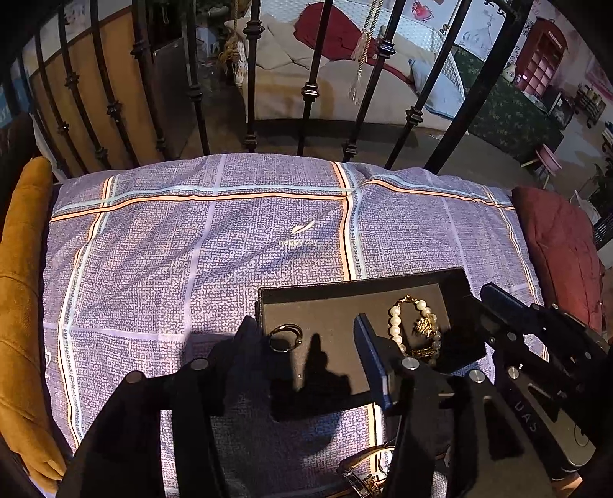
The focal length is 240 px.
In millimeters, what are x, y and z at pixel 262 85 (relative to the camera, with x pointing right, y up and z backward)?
(-164, 647, -698)

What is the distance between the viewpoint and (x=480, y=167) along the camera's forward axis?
1325 mm

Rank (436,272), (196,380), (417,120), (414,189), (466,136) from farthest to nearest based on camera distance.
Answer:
(466,136) → (417,120) → (414,189) → (436,272) → (196,380)

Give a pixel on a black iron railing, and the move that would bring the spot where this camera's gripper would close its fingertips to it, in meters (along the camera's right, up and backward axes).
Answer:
(310, 96), offset (0.009, 0.339, -0.238)

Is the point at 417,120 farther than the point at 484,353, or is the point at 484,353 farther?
the point at 417,120

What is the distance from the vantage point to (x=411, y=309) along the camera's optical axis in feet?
0.710

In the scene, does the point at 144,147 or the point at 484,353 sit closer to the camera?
the point at 484,353

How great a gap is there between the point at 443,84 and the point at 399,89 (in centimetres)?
27.0

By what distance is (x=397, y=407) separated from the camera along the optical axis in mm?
63

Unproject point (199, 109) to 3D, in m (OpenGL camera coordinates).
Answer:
(-0.222, 0.307, -0.378)

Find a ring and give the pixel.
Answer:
[284, 337]

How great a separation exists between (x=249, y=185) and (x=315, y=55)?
11.28 inches

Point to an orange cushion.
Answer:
(23, 307)

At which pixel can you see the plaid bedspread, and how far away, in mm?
(192, 249), 206 mm

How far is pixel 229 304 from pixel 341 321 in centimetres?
9.9

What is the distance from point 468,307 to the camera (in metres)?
0.191

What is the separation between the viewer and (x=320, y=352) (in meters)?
0.188

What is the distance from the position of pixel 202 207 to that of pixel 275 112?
2.453ft

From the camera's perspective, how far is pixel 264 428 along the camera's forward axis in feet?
0.494

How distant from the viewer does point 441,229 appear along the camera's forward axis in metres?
0.269

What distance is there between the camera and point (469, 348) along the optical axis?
7.20 inches

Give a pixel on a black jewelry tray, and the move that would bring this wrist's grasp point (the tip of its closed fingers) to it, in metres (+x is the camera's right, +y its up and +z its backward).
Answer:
(345,285), offset (0.031, 0.013, -0.050)
